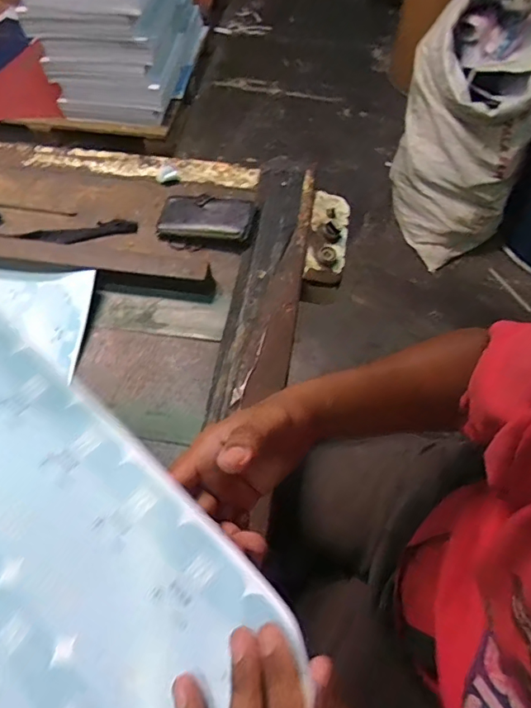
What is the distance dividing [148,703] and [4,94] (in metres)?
2.40

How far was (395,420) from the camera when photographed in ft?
1.47

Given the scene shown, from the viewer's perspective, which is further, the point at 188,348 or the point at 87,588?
the point at 188,348

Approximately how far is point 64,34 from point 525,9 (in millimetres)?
1546

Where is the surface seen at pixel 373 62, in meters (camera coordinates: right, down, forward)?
(0.555, -1.502, 2.350)

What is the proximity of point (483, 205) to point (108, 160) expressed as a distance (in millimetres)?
1181

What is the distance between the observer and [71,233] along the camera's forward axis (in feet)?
2.55

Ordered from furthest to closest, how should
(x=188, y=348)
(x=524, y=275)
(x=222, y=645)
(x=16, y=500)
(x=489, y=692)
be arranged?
(x=524, y=275), (x=188, y=348), (x=489, y=692), (x=16, y=500), (x=222, y=645)

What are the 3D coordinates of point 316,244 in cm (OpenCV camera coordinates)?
(8.1, -17.6, 74.6)

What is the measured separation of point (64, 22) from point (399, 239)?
1384 mm

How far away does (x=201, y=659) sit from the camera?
0.27 m

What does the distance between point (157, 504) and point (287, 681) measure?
4.67 inches

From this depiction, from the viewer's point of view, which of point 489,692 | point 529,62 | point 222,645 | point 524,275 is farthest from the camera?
point 524,275

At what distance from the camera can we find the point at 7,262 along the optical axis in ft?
2.39

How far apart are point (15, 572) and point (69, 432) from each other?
0.08 meters

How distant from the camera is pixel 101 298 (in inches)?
28.58

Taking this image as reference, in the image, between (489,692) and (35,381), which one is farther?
(489,692)

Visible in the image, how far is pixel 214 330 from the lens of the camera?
0.69 metres

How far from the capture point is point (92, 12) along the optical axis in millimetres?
1537

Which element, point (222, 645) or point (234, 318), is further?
point (234, 318)

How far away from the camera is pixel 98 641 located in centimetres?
27.6

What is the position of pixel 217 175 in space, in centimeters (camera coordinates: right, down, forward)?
(-8.6, -32.1, 83.2)

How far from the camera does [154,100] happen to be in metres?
1.80
